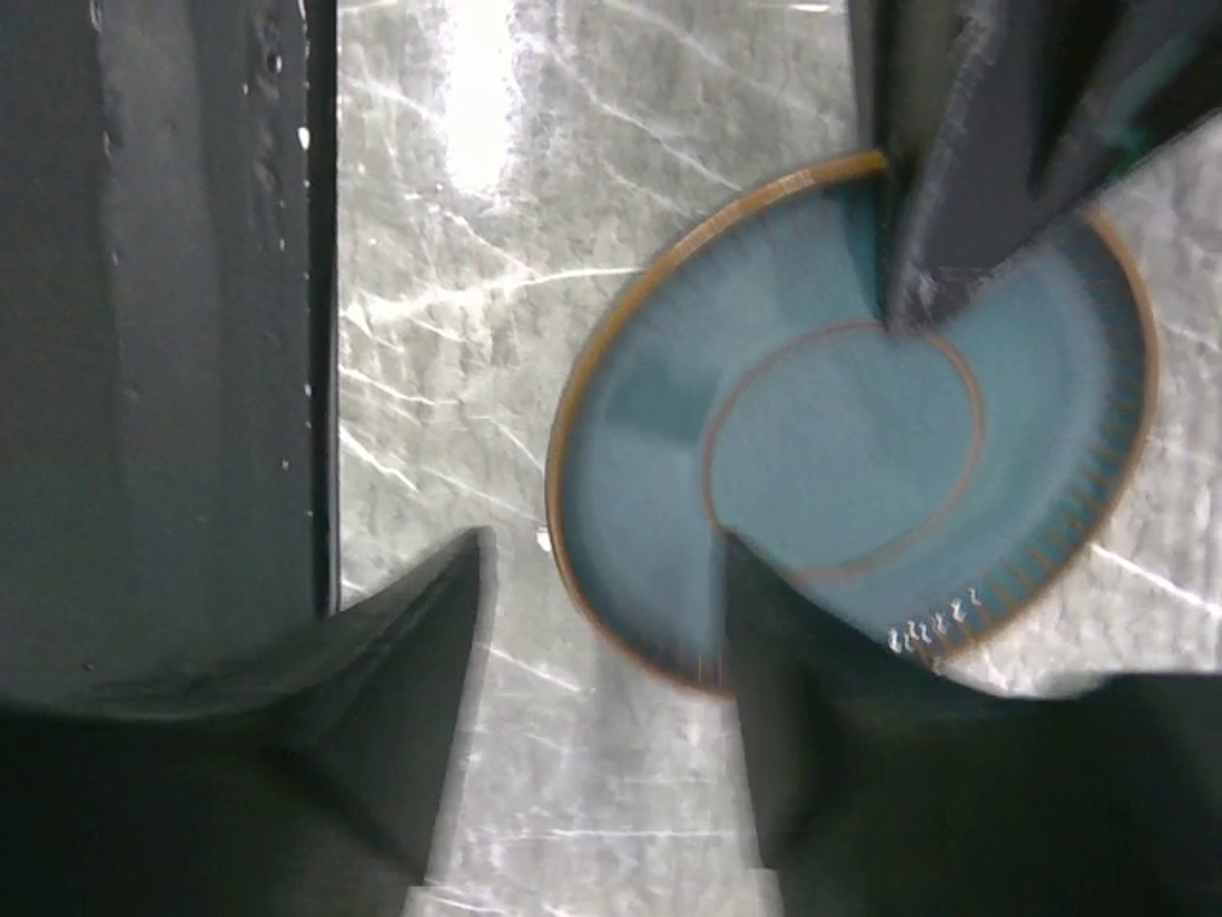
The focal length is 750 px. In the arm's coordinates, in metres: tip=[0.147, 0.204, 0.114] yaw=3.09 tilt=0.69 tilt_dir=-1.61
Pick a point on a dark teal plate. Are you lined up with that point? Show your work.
Dark teal plate: at (923, 482)
Going straight down, the gripper lands at: (615, 452)
Offset right in the picture ≈ 0.098 m
Offset up in the picture ≈ -0.007 m
Picture right, in the arm's axes = (cos(yaw), sin(yaw)) = (cos(3.09), sin(3.09)) = (-0.999, 0.052)
Picture up, in the arm's axes = (-sin(yaw), cos(yaw)) = (-0.052, -0.999)
Move = offset right × picture right + offset up × picture up = 0.098 × (-0.999, 0.052) + (-0.007) × (-0.052, -0.999) = (-0.098, 0.012) m
Goal = tip + move = (0.147, 0.204) + (-0.098, 0.012) = (0.049, 0.216) m
Distance to move = √((-0.098)² + 0.012²) = 0.099 m
Lined up (within 0.02 m)? 0.099 ≥ 0.02, so no
